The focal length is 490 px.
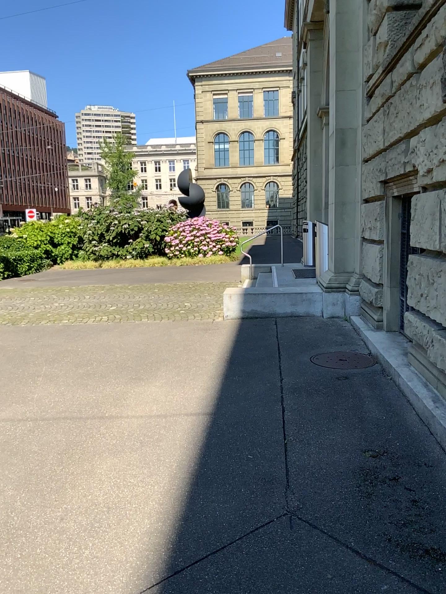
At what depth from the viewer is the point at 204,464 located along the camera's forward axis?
121 inches

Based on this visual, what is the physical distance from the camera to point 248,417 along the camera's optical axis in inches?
148

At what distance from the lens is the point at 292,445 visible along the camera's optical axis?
3266 millimetres

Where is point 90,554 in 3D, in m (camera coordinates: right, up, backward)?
(-0.61, -1.22, -2.29)

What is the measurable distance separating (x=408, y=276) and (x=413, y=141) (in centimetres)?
114

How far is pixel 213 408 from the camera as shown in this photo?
4.00 m

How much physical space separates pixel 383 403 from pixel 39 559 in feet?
8.69

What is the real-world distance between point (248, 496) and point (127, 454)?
3.03 feet

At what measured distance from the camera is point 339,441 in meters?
3.29

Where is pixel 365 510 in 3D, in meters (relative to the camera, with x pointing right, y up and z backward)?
(0.73, -1.12, -2.52)

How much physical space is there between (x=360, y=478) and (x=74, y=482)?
1.66 metres

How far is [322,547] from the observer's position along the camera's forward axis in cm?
226

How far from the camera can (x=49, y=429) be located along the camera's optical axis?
3.69 meters

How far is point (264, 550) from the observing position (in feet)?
7.43

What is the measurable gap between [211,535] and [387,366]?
2679 mm

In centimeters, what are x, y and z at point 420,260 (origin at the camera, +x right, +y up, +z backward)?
(164, 25, -410)

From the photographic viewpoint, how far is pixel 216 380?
15.4 feet

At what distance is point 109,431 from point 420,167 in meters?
3.19
